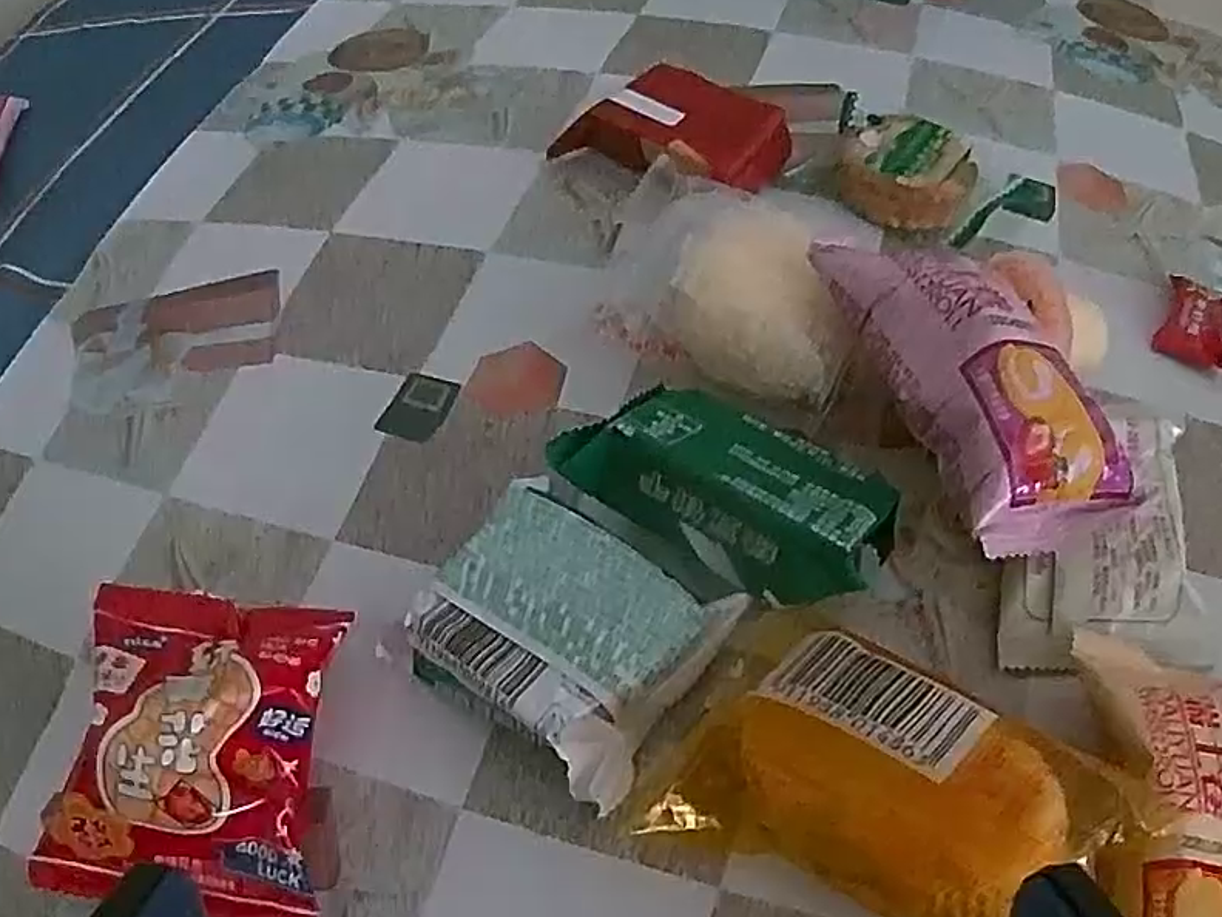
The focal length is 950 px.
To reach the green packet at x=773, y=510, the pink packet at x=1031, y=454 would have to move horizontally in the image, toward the left.
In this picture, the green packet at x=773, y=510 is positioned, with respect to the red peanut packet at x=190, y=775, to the right.
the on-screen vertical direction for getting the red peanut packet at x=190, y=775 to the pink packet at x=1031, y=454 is up
